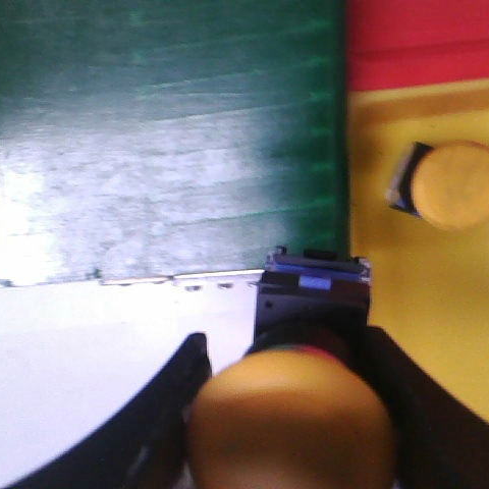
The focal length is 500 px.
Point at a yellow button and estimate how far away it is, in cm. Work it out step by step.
Pixel: (459, 177)
Opposite edges: (436, 226), (478, 143)
Apparent size = √((478 - 436)² + (226 - 143)²) = 93 px
True size ≈ 3.7 cm
Depth = focal length × true size / apparent size = 500 × 3.7 / 93 = 19.9 cm
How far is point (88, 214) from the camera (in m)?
0.220
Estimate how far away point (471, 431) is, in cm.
7.3
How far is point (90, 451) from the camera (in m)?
0.070
